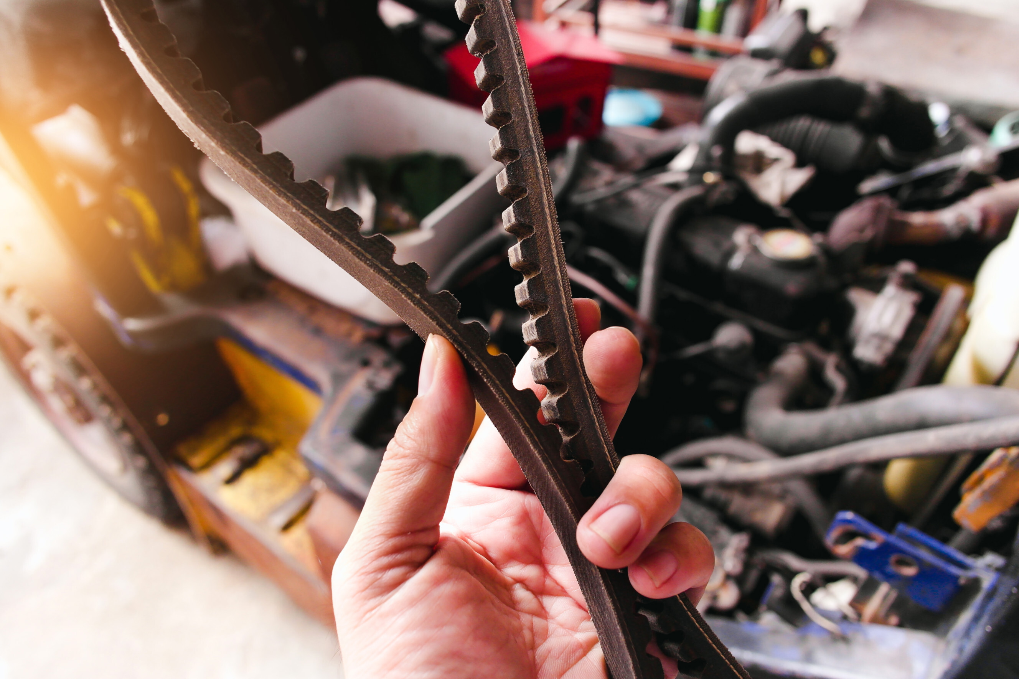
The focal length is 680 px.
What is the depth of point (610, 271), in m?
0.81
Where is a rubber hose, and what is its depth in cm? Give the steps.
Pixel: (815, 104)
Edges: (703, 126), (925, 106)
Apparent span = √((925 − 703)² + (126 − 106)²) = 223 px
Real span ≈ 26.7 cm
Depth = focal length × real span / apparent span = 680 × 26.7 / 223 = 81.4 cm
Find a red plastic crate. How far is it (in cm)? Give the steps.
Pixel: (551, 81)
Edges: (447, 62), (606, 89)
Apparent span = √((606 − 447)² + (89 − 62)²) = 161 px
Real span ≈ 23.3 cm
Depth = focal length × real span / apparent span = 680 × 23.3 / 161 = 98.4 cm
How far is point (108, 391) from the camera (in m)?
0.83
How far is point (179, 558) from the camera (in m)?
0.99
